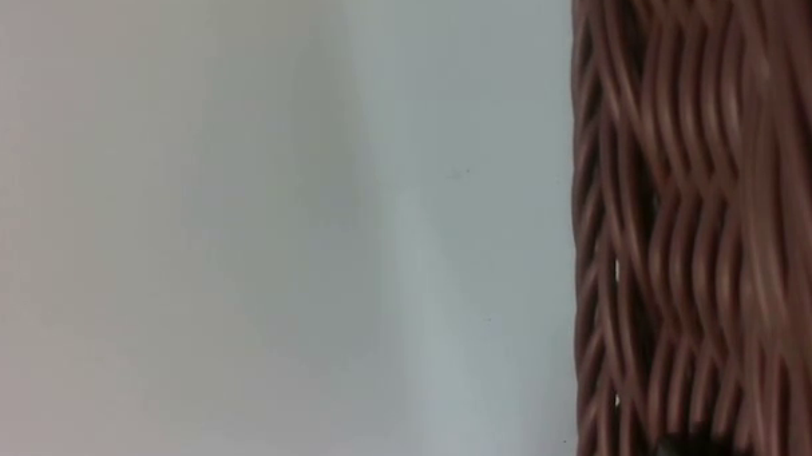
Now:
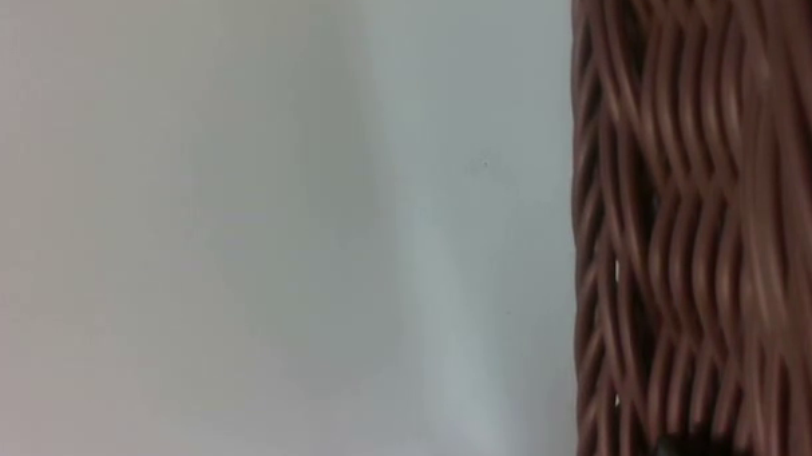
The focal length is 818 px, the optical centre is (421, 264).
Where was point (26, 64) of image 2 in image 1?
[2, 70]
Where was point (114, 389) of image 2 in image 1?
[90, 398]
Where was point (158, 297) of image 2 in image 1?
[135, 305]
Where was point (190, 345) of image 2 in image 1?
[168, 353]
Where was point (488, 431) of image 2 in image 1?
[469, 438]
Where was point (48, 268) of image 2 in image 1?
[24, 275]
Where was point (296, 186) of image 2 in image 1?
[275, 193]
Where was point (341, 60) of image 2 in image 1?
[321, 68]
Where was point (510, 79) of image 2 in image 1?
[490, 87]
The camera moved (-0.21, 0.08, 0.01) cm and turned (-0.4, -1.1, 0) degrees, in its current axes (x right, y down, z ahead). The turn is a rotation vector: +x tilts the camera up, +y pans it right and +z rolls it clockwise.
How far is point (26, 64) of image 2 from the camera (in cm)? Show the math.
Same point in image 1: (2, 70)
Lens distortion: small
Without the rotation = (2, 70) rotated by (0.4, 1.1, 0) degrees = (21, 66)
Disparity in x = 21 - 26 = -5 px, too small to triangulate
Estimated depth ≈ 35.5 cm
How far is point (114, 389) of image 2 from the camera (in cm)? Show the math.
Same point in image 1: (90, 398)
Lens distortion: small
Without the rotation = (90, 398) rotated by (0.4, 1.1, 0) degrees = (108, 391)
Disparity in x = 108 - 114 = -6 px, too small to triangulate
Estimated depth ≈ 35.6 cm
